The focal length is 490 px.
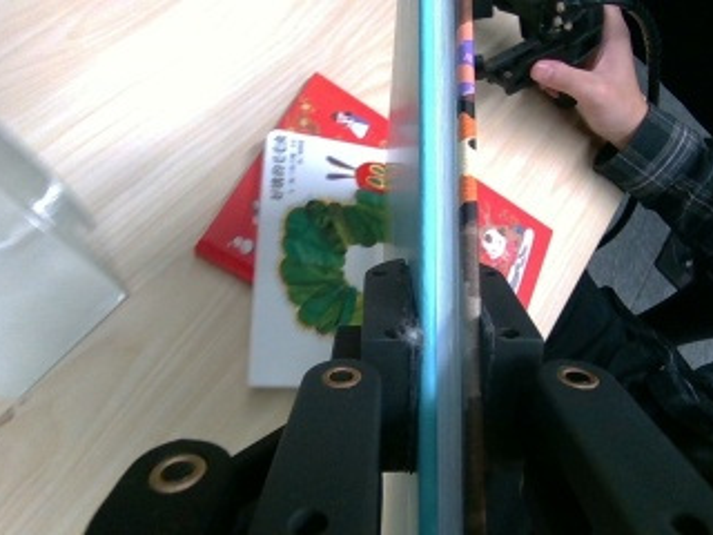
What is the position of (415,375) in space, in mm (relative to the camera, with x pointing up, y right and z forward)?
(-18, 10, 80)

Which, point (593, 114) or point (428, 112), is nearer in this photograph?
point (428, 112)

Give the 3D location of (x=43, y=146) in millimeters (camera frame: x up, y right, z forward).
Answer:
(78, -200, 322)

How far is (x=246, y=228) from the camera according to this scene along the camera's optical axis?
0.339 m

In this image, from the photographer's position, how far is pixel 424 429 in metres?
0.077

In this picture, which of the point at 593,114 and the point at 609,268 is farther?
the point at 609,268

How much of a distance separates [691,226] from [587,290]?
12.1cm

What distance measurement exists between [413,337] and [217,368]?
26.5 centimetres

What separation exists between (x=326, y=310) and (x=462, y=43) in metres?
0.250

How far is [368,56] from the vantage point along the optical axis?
16.60 inches

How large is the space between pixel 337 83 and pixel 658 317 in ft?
1.655

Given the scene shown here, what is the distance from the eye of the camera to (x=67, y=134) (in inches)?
12.90

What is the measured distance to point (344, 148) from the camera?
0.368 metres

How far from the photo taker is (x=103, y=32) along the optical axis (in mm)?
352

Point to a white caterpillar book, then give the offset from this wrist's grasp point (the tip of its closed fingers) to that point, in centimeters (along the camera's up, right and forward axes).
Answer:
(310, 261), offset (1.1, -4.8, 22.0)

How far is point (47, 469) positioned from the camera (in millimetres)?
280

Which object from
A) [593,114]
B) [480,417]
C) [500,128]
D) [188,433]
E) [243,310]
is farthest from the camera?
[500,128]

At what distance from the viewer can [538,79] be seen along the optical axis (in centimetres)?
39.3
